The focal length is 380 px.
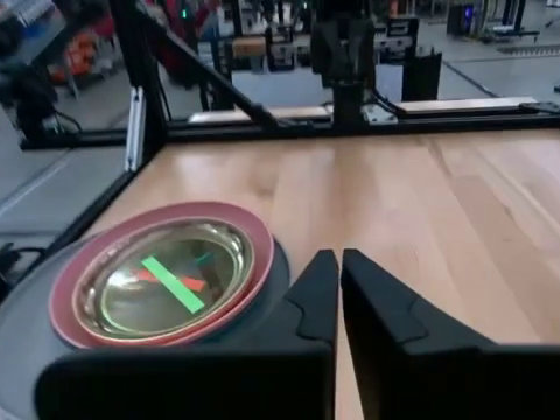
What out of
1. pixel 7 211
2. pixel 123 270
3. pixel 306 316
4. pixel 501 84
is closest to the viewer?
pixel 306 316

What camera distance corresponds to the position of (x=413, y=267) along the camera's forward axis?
0.37m

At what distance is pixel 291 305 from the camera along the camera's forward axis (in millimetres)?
72

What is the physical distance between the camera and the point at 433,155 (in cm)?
57.7

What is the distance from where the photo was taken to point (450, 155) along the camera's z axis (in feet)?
1.87

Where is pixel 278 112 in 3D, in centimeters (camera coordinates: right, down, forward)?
(-0.3, -20.7, 81.4)

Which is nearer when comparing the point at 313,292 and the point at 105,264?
the point at 313,292

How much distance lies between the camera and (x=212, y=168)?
0.61 metres

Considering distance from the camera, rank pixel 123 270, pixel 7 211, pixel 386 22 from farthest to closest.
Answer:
pixel 7 211 → pixel 386 22 → pixel 123 270

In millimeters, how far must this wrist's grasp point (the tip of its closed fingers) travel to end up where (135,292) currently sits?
268

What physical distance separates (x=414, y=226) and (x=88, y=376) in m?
0.42

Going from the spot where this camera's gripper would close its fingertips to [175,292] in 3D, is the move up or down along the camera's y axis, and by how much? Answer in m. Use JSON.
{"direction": "down", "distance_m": 0.051}

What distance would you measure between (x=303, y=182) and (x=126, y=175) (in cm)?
28.7

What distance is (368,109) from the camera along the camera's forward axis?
700mm

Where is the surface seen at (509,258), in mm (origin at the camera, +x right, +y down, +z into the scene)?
(226, 48, 364)

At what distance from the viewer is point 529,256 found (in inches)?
14.33

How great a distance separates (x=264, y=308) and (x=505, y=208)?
0.32m

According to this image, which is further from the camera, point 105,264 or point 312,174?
point 312,174

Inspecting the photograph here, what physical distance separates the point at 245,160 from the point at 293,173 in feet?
0.33

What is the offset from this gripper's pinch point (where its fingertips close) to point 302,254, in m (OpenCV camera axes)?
(0.009, 0.028, 0.292)

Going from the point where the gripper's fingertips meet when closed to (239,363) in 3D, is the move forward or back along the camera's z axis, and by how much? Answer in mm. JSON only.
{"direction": "back", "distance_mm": 73}

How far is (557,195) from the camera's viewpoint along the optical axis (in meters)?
0.45

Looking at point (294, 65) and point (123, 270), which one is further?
point (294, 65)

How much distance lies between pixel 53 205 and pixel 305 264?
2.31 meters

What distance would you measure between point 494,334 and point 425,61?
242.3cm

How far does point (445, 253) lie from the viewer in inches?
14.96

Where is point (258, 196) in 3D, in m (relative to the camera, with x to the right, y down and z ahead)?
(-0.029, -0.018, 0.518)
